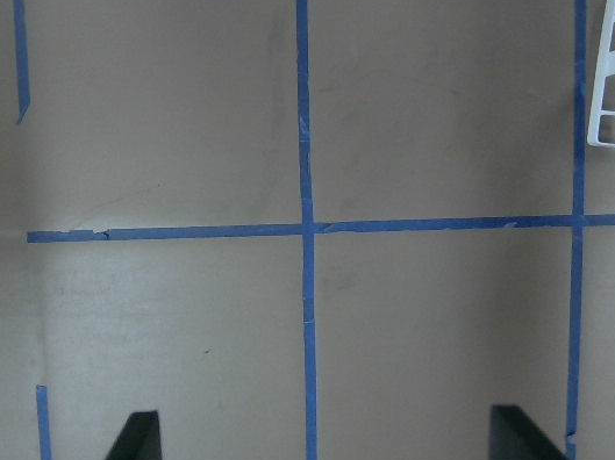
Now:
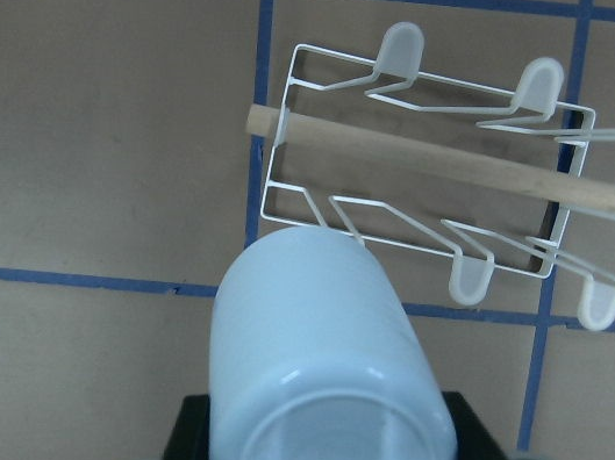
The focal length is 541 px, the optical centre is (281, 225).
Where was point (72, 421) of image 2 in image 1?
[423, 357]
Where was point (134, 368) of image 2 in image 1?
[479, 301]
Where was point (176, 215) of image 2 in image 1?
[511, 155]
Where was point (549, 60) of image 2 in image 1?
out of view
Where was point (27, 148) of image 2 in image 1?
[375, 109]
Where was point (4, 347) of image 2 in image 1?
[358, 295]
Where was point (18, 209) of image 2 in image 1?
[368, 166]
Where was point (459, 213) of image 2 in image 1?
out of view
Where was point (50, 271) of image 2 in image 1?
[399, 219]
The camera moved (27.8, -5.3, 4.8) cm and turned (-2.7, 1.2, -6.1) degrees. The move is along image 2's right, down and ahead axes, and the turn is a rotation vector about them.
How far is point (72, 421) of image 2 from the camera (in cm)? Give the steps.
In image 1: (423, 357)
Lens distortion: small
Without the rotation = (423, 357) rotated by (2.7, -1.2, 6.1) degrees = (396, 343)
Disparity in x = 396 − 72 = 324 px
Pixels from centre = 396 − 281 = 115 px
Depth = (focal length × move right − pixels from centre × move ahead) ÷ disparity = (541 × 27.8 − 115 × 4.8) ÷ 324 = (15039.8 − 552) ÷ 324 = 14487.8 ÷ 324 = 44.7 cm
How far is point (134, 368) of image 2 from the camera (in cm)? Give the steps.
In image 1: (479, 301)
Lens distortion: small
Without the rotation = (479, 301) rotated by (2.7, -1.2, 6.1) degrees = (457, 294)
Disparity in x = 457 − 134 = 323 px
Pixels from centre = 457 − 281 = 176 px
Depth = (focal length × move right − pixels from centre × move ahead) ÷ disparity = (541 × 27.8 − 176 × 4.8) ÷ 323 = (15039.8 − 844.8) ÷ 323 = 14195 ÷ 323 = 43.9 cm
